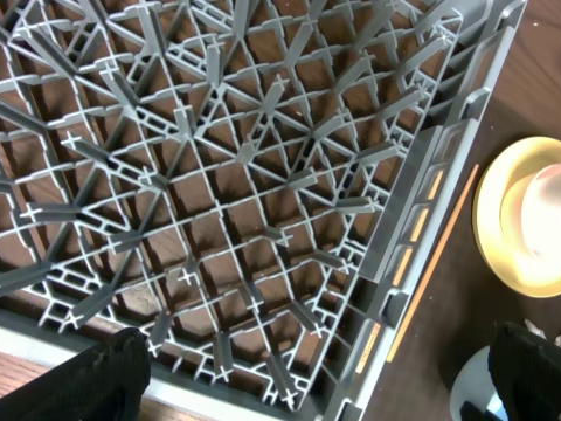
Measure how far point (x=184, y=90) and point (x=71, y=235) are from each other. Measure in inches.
About 6.3 in.

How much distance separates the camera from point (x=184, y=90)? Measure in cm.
About 35.5 cm.

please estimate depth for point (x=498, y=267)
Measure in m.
About 0.406 m.

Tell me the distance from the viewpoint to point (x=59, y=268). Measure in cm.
About 32.7 cm.

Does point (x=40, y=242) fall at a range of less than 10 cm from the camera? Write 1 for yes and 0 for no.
0

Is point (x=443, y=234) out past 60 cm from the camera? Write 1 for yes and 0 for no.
0

